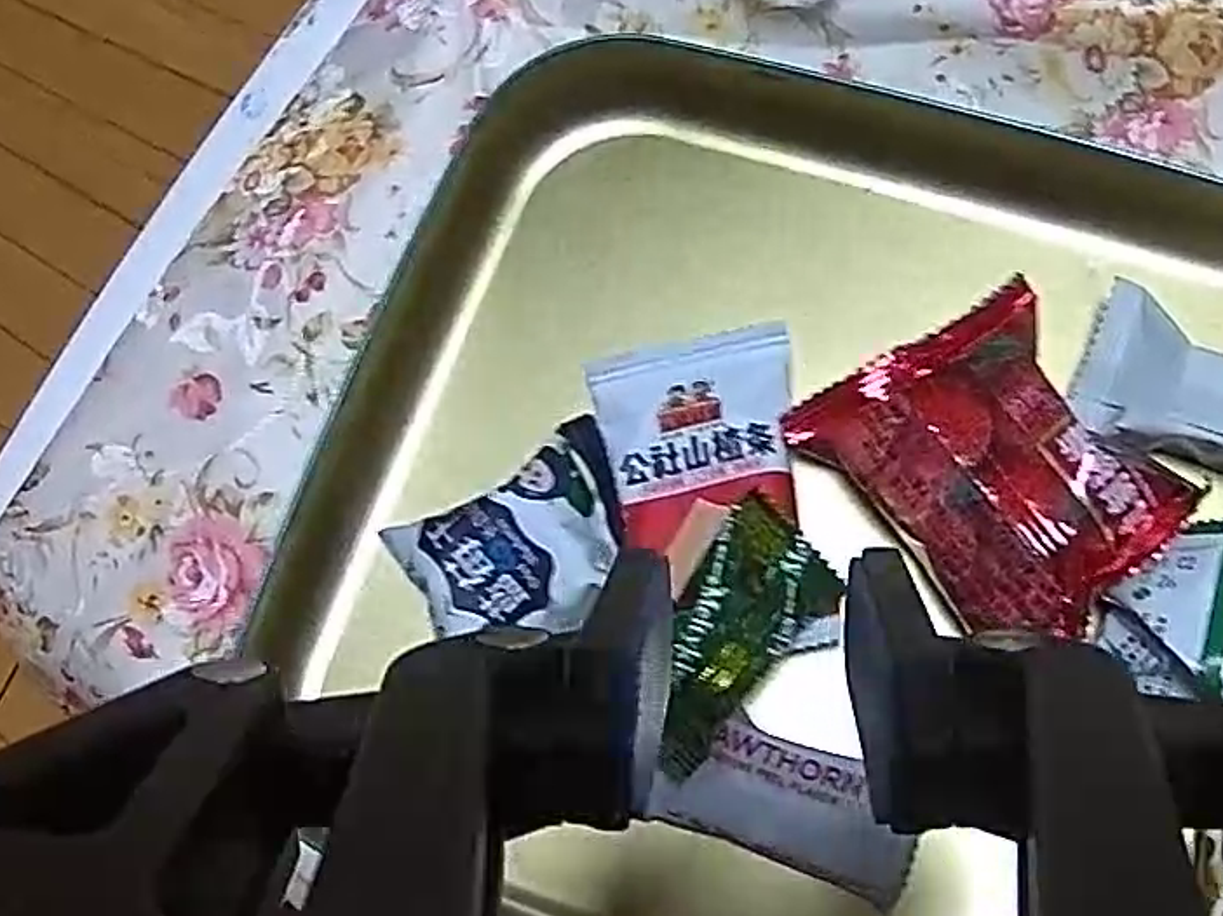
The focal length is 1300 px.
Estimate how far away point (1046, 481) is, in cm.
25.6
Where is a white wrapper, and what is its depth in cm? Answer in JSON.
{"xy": [1218, 411], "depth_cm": 27.0}
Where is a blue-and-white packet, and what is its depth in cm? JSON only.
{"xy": [502, 544], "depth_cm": 26.6}
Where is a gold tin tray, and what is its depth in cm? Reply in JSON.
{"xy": [572, 185], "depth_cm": 32.6}
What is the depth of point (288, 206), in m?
0.321
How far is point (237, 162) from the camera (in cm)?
34.3
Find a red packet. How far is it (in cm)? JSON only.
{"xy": [992, 464], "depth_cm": 26.0}
